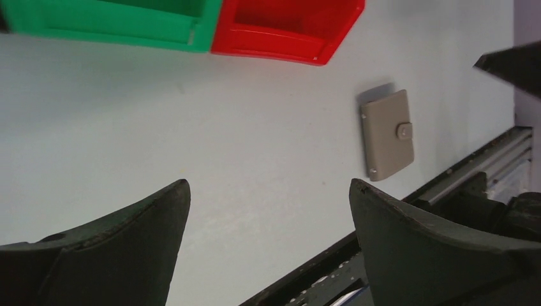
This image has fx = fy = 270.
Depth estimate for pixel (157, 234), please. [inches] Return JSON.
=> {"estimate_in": 4.2}
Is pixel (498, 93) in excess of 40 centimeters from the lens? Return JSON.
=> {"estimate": true}
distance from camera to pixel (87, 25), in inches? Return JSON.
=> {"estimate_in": 6.6}
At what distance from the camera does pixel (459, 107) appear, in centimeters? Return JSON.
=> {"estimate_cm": 46.0}
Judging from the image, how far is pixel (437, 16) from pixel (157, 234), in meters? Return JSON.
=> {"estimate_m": 0.476}
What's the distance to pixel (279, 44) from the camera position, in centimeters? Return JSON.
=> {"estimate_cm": 23.5}
